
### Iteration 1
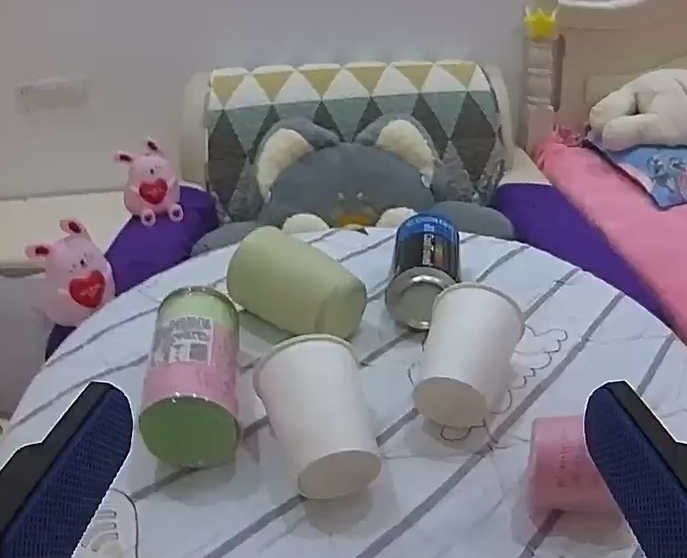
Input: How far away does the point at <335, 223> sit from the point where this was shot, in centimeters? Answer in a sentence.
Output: From the lens, the point at <335, 223> is about 105.3 centimeters away.
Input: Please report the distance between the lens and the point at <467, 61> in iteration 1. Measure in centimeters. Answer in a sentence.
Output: The camera sees the point at <467, 61> in iteration 1 at a depth of 123.9 centimeters.

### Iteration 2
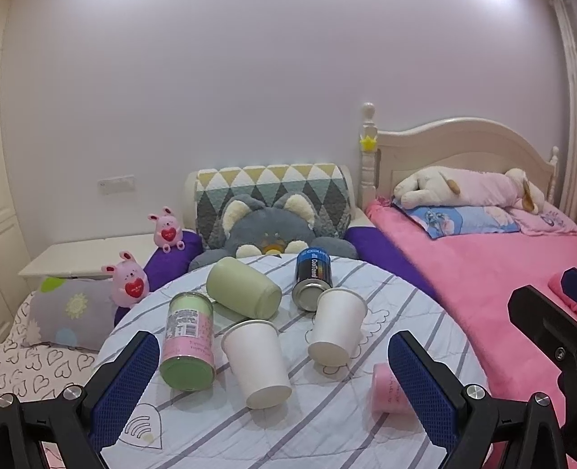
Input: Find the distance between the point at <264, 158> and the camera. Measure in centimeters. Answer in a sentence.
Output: From the lens, the point at <264, 158> is about 127.4 centimeters away.
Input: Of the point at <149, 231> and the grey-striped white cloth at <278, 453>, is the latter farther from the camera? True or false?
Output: false

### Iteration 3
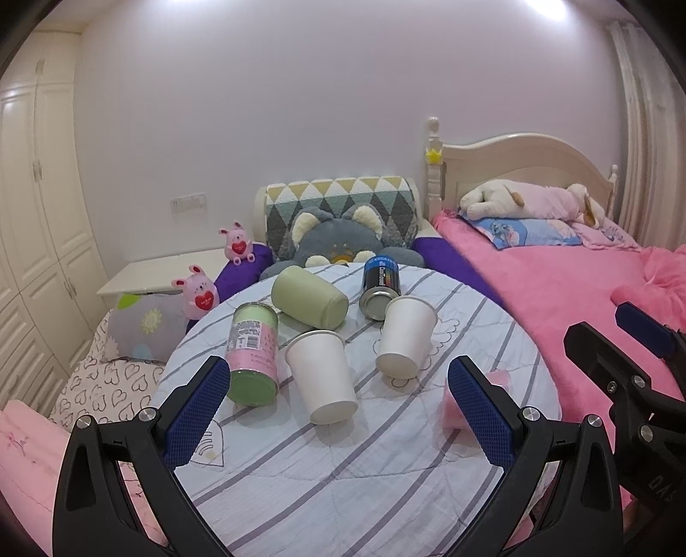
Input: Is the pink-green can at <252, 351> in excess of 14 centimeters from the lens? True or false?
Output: true
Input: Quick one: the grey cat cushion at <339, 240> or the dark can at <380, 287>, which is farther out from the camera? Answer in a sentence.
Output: Of the pair the dark can at <380, 287> and the grey cat cushion at <339, 240>, the one farther out is the grey cat cushion.
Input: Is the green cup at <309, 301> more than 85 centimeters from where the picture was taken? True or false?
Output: false

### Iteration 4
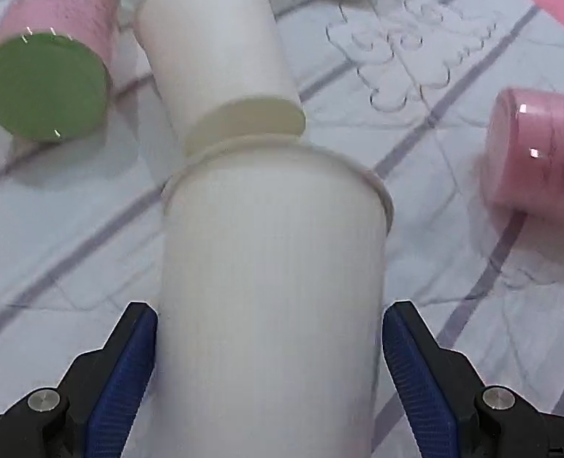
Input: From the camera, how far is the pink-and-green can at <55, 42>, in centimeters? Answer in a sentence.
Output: The distance between the lens and the pink-and-green can at <55, 42> is 15.9 centimeters.
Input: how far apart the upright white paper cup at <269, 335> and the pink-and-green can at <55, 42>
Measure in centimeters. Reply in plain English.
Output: Straight-line distance, the upright white paper cup at <269, 335> to the pink-and-green can at <55, 42>: 15.2 centimeters.
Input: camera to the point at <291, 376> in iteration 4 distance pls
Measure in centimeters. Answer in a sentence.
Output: The camera sees the point at <291, 376> in iteration 4 at a depth of 8.5 centimeters.

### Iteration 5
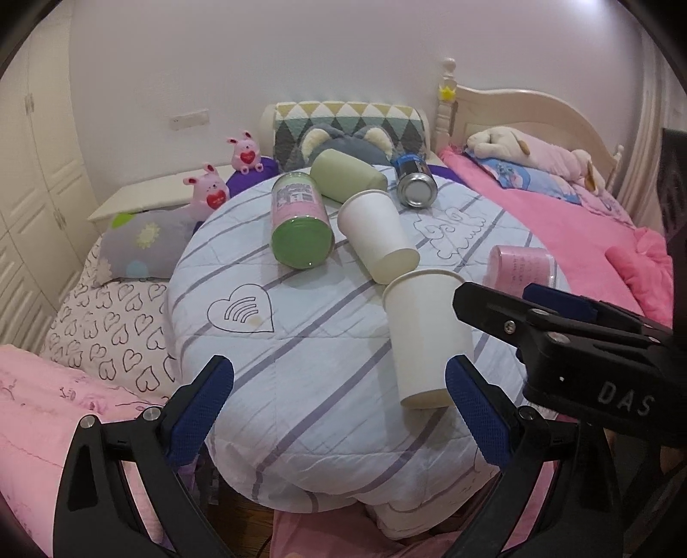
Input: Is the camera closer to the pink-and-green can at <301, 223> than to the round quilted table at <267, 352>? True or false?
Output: false
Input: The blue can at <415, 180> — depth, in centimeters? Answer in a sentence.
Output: The blue can at <415, 180> has a depth from the camera of 36.4 centimeters.
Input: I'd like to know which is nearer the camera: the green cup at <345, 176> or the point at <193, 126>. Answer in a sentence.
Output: Of the green cup at <345, 176> and the point at <193, 126>, the lower depth value goes to the green cup at <345, 176>.
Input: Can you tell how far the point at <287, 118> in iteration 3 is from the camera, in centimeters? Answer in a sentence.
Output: Looking through the camera, the point at <287, 118> in iteration 3 is about 103.9 centimeters away.
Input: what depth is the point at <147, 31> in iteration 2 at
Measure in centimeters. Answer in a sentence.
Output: The depth of the point at <147, 31> in iteration 2 is 94.0 centimeters.
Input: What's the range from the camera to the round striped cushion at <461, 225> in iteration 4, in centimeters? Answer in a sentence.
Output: The z-distance from the camera to the round striped cushion at <461, 225> in iteration 4 is 19.0 centimeters.
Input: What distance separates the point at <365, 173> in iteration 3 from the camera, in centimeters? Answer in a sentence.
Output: The image puts the point at <365, 173> in iteration 3 at a depth of 119.4 centimeters.
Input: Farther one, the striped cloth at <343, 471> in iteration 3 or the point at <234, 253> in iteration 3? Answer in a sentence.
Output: From the camera's viewpoint, the farther of the striped cloth at <343, 471> in iteration 3 and the point at <234, 253> in iteration 3 is the point at <234, 253> in iteration 3.
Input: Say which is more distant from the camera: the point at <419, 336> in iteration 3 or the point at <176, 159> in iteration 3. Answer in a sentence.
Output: Between the point at <419, 336> in iteration 3 and the point at <176, 159> in iteration 3, the object deeper in the scene is the point at <176, 159> in iteration 3.
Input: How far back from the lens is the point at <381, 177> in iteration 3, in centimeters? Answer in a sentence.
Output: The point at <381, 177> in iteration 3 has a depth from the camera of 116.6 centimeters.
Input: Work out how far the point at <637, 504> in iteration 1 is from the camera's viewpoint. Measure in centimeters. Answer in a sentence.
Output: Along the camera's viewing axis, the point at <637, 504> in iteration 1 is 8.5 centimeters out.
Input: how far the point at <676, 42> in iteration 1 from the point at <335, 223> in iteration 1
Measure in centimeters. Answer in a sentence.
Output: Measured point to point, the point at <676, 42> in iteration 1 and the point at <335, 223> in iteration 1 are 104.4 centimeters apart.
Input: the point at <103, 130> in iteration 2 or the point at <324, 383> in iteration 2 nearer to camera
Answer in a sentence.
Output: Of the point at <103, 130> in iteration 2 and the point at <324, 383> in iteration 2, the shallower in depth is the point at <324, 383> in iteration 2.
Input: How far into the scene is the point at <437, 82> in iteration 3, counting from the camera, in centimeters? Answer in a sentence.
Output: The point at <437, 82> in iteration 3 appears at a camera distance of 93.3 centimeters.
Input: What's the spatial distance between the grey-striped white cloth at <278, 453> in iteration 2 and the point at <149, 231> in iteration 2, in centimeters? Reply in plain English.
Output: Straight-line distance, the grey-striped white cloth at <278, 453> in iteration 2 to the point at <149, 231> in iteration 2: 139.9 centimeters.
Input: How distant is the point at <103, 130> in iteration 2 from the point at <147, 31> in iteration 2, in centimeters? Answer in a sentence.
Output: A string stretched from the point at <147, 31> in iteration 2 to the point at <103, 130> in iteration 2 would measure 55.7 centimeters.
